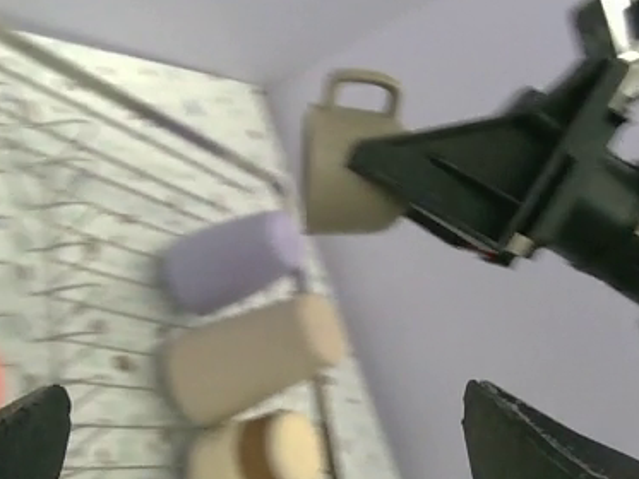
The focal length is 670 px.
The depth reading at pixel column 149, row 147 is 0.67 metres.
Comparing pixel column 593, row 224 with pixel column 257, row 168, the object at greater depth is pixel column 257, row 168.
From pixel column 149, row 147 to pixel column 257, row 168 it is 0.20 metres.
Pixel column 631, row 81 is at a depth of 0.33 metres.
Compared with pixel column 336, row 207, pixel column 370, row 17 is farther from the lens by 0.53 metres.
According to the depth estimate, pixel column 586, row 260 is 0.33 metres from the camera.
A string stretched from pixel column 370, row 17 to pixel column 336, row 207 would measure 0.59 metres.
